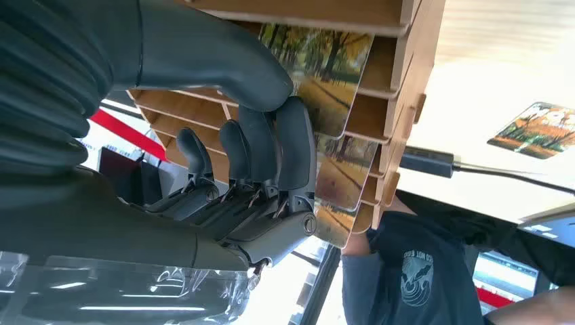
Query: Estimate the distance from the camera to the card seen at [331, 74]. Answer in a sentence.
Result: The card seen at [331, 74] sits about 10.5 centimetres away.
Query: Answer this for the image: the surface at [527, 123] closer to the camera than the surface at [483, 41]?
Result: no
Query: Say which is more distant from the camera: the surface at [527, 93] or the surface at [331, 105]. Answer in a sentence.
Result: I think the surface at [527, 93].
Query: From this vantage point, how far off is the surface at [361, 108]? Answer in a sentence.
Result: It's 12.3 centimetres away.
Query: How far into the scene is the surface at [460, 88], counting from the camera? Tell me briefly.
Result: 20.0 centimetres, roughly.
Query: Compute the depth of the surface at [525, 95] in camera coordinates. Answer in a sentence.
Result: It's roughly 18.4 centimetres from the lens.
